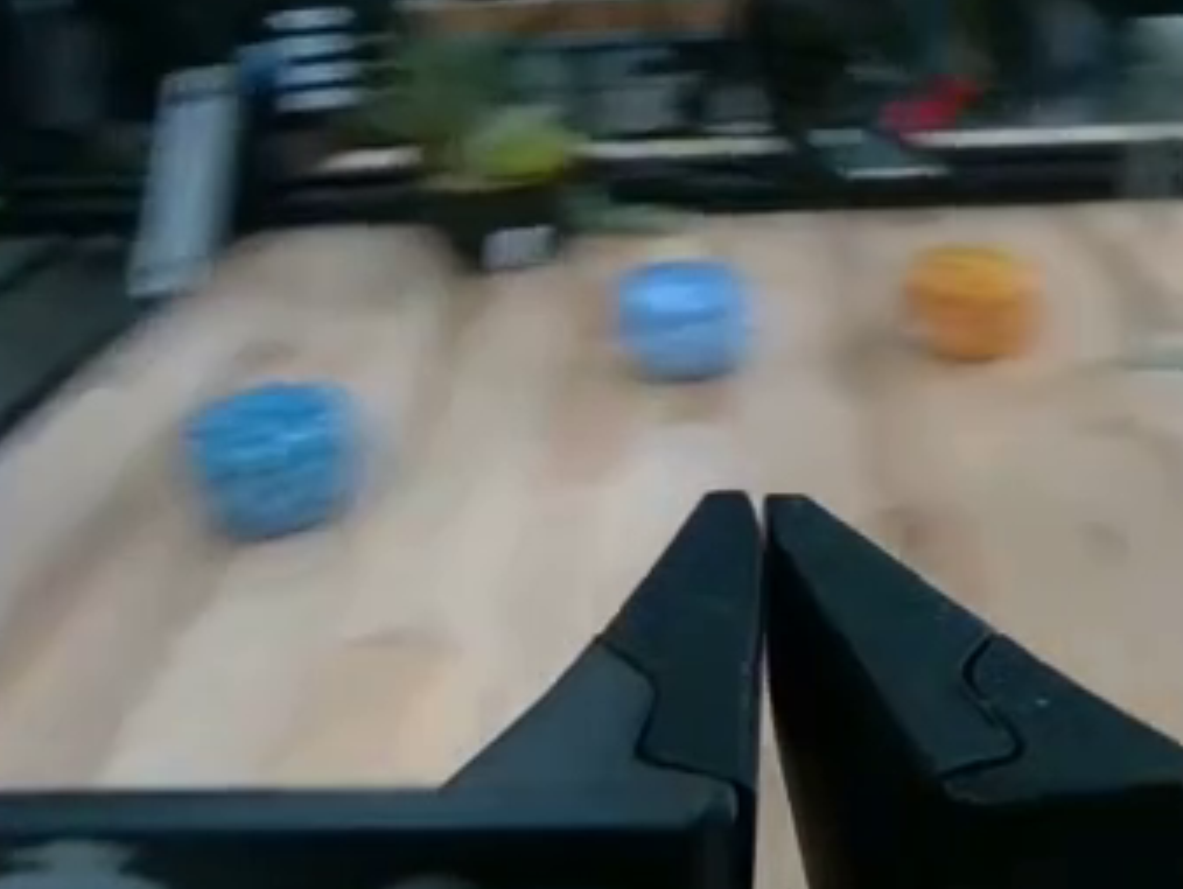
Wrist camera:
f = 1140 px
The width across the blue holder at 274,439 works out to 5.9 centimeters.
